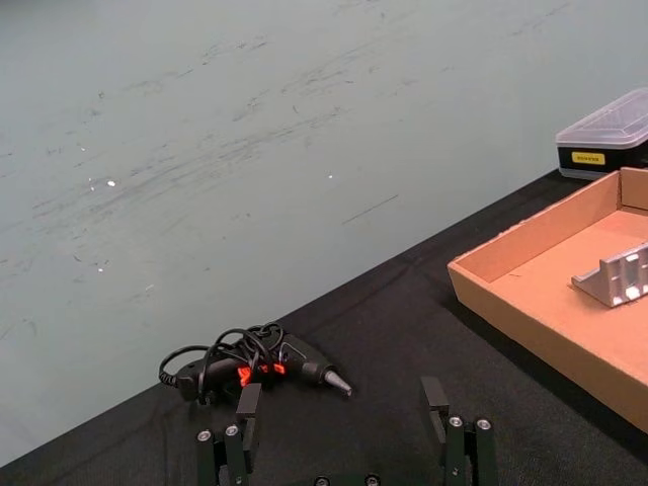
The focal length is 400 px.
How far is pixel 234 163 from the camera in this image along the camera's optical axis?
0.625 m

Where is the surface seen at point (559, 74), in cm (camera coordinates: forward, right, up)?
(76.0, 45.0, 31.3)

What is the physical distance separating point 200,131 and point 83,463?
438 mm

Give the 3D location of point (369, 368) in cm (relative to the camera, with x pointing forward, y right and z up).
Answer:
(31.5, 3.4, -10.3)

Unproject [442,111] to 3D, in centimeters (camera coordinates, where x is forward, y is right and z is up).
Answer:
(71.0, 20.9, 22.3)

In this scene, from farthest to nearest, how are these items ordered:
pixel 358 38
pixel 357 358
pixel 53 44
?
1. pixel 358 38
2. pixel 53 44
3. pixel 357 358

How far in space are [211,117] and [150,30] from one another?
5.36 inches

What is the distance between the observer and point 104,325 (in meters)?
0.629

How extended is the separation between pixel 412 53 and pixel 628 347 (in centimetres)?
56.2

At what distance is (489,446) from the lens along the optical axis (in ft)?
0.461

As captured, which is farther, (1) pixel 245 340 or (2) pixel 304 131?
(2) pixel 304 131

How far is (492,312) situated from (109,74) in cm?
56.1

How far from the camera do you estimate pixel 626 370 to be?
0.194 metres

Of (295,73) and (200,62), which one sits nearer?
(200,62)

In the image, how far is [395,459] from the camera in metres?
0.239

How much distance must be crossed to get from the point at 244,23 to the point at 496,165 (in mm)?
523

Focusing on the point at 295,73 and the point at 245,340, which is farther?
the point at 295,73

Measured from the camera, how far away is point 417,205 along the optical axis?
747 millimetres

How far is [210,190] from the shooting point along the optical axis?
2.048 feet

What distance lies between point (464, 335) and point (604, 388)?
0.342 feet

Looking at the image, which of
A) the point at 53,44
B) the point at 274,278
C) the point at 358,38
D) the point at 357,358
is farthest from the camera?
the point at 274,278

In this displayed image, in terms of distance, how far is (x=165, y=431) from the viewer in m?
0.331

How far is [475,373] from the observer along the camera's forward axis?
10.78 inches
